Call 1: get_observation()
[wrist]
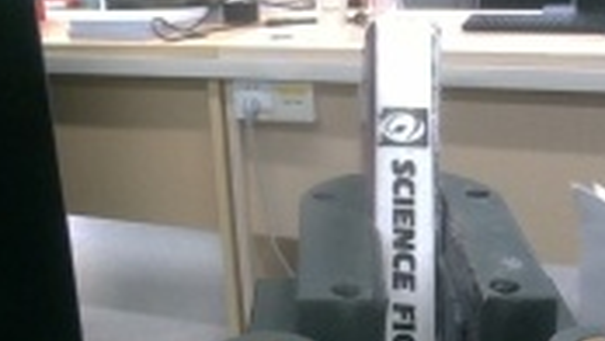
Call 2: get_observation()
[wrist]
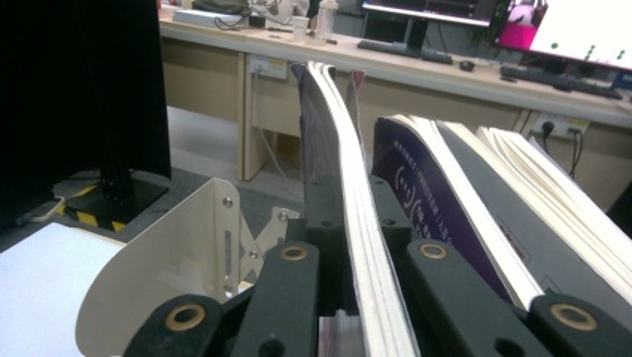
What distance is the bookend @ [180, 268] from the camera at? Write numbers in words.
twenty-six centimetres
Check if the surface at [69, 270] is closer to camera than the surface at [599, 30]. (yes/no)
yes
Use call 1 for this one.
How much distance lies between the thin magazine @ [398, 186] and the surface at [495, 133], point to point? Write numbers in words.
one hundred thirty-four centimetres
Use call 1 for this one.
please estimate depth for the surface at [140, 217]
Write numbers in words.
one hundred seventy-three centimetres
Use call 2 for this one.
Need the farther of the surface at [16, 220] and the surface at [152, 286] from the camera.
the surface at [16, 220]
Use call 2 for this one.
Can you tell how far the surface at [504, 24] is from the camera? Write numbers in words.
one hundred forty-three centimetres
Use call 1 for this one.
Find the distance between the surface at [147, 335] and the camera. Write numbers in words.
one hundred eighty-six centimetres
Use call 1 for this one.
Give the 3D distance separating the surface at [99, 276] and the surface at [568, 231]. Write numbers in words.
one hundred thirty-four centimetres
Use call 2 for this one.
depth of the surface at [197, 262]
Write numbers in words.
twenty-nine centimetres
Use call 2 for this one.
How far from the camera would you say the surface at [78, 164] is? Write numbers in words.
one hundred forty centimetres
